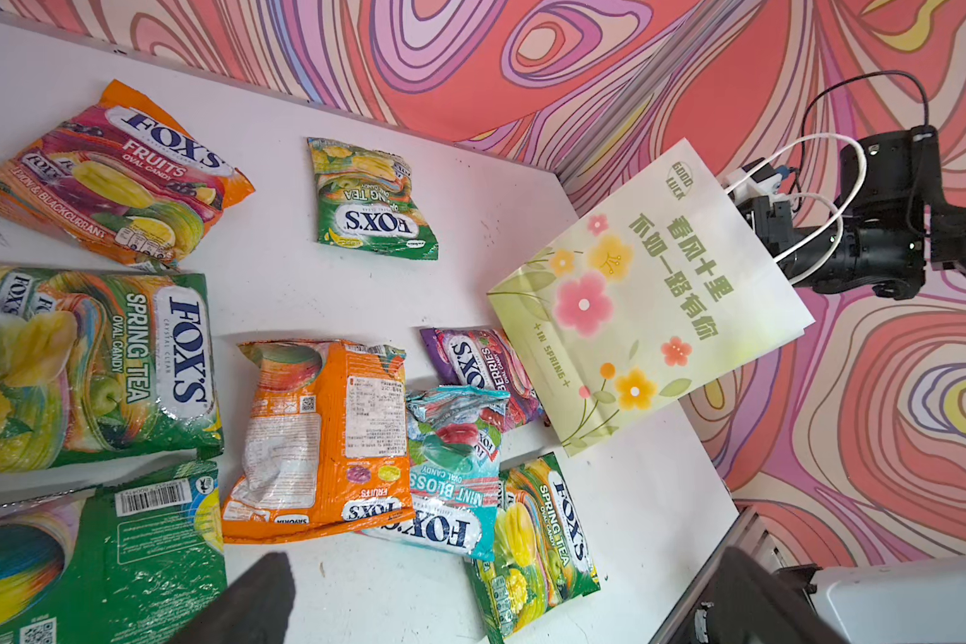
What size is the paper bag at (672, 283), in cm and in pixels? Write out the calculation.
Physical size ≈ 25.7 cm
Opposite edges: (531, 379), (751, 230)
Size in pixels = sqrt((751 - 531)^2 + (379 - 230)^2) = 266 px
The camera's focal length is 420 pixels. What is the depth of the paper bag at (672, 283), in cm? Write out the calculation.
Depth = focal length * physical size / size in pixels = 420 * 25.7 / 266 = 40.6 cm
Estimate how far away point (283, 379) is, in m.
0.318
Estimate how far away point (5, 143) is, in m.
0.320
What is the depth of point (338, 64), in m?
0.558
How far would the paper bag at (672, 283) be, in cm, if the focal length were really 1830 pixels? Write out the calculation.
Depth = focal length * physical size / size in pixels = 1830 * 25.7 / 266 = 176.8 cm
